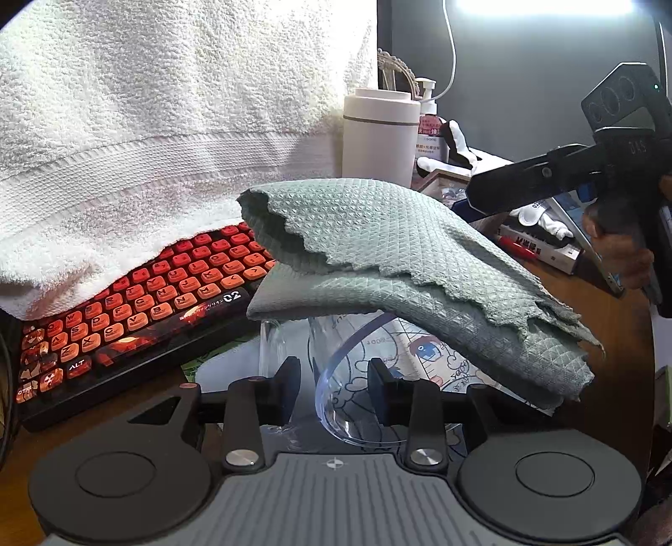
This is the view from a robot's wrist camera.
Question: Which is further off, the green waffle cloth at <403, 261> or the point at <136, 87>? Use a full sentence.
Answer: Looking at the green waffle cloth at <403, 261> and the point at <136, 87>, the one further back is the point at <136, 87>.

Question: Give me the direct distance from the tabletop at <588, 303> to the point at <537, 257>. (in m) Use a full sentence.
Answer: The point at <537, 257> lies at a distance from the tabletop at <588, 303> of about 0.099 metres.

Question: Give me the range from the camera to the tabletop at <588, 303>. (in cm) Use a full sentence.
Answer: Along the camera's viewing axis, the tabletop at <588, 303> is 26.8 centimetres out.

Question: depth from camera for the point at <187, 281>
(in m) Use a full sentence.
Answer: From where the picture was taken, the point at <187, 281> is about 0.239 metres away.

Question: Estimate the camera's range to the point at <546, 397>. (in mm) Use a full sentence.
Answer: Seen from the camera, the point at <546, 397> lies at a depth of 78 millimetres.

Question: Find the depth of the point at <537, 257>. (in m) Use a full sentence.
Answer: Along the camera's viewing axis, the point at <537, 257> is 0.344 metres out.

